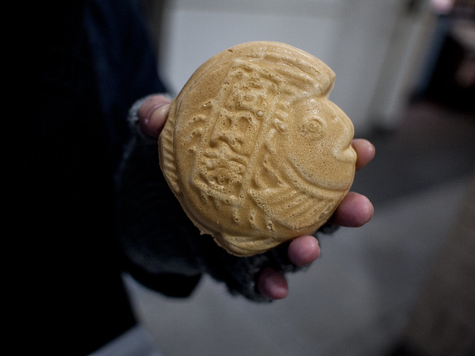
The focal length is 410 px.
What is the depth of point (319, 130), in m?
0.188
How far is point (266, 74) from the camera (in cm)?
19.0
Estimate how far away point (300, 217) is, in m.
0.190
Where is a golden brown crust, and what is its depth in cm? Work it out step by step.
Pixel: (257, 147)
Edges: (248, 254), (265, 41)
Apparent span = sqrt((265 - 248)^2 + (254 - 41)^2) = 214 px
Physical span ≈ 9.8 cm
Distance = focal length * physical span / apparent span = 410 * 9.8 / 214 = 18.8 cm
